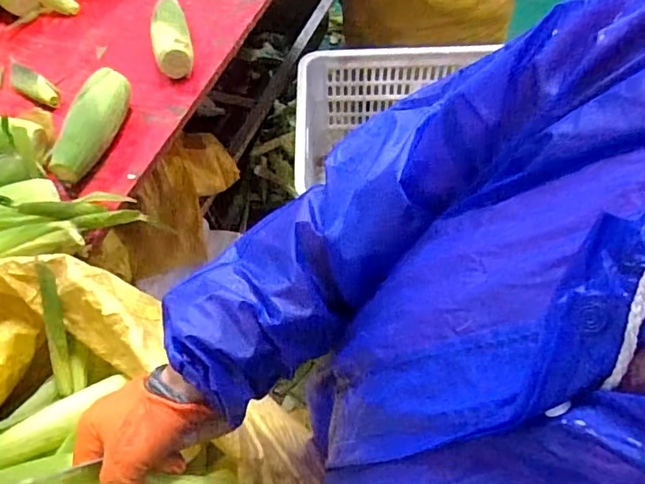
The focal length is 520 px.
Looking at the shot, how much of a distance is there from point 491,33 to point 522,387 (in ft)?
5.257

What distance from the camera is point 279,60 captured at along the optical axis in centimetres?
202.8

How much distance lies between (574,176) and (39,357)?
2.333ft

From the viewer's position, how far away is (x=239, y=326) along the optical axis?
38.1 centimetres

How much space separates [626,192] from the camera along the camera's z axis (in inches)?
8.29

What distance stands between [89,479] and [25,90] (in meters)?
0.796

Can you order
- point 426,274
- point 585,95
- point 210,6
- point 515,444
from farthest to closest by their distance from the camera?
1. point 210,6
2. point 426,274
3. point 585,95
4. point 515,444

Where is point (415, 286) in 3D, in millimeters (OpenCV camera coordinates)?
(52, 25, 293)

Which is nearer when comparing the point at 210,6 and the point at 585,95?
the point at 585,95

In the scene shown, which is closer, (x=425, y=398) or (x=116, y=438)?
(x=425, y=398)

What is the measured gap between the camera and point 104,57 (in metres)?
0.973

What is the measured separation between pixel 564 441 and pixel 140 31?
1036mm

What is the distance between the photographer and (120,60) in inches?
37.59

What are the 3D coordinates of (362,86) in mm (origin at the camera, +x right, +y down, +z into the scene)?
(93, -364, 1237)

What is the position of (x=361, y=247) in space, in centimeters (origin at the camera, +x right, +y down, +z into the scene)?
(2.7, 0.4, 35.9)

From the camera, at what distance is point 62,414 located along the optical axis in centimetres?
59.7

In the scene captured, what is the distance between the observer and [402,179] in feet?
1.053

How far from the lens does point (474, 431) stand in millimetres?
218

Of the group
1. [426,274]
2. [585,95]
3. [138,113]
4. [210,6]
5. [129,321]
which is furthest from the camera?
[210,6]

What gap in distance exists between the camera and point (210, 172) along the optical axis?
4.579ft

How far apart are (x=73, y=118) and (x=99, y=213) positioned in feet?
0.661

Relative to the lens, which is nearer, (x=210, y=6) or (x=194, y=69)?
(x=194, y=69)

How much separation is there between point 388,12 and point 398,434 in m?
1.438
